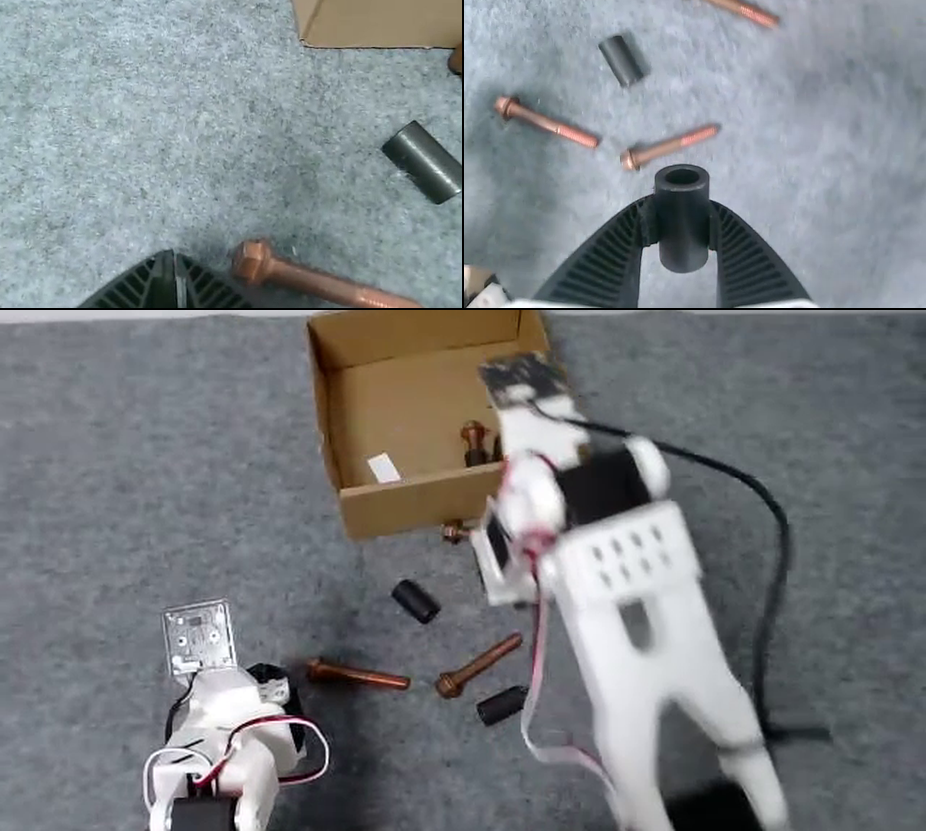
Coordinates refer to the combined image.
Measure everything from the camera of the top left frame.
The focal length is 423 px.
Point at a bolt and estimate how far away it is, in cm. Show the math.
Position in the image: (324, 287)
Endpoints: (234, 256), (421, 305)
Span in the image = √((421 − 234)² + (305 − 256)²) = 193 px
True span ≈ 7.4 cm
Depth = focal length × true span ÷ span in the image = 423 × 7.4 ÷ 193 = 16.2 cm
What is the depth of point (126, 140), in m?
0.180
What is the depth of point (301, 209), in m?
0.178
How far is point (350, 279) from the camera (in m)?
0.169
